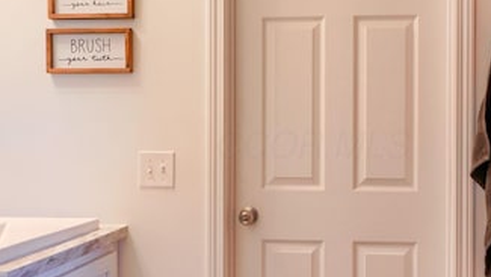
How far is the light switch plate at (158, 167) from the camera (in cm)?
160.3
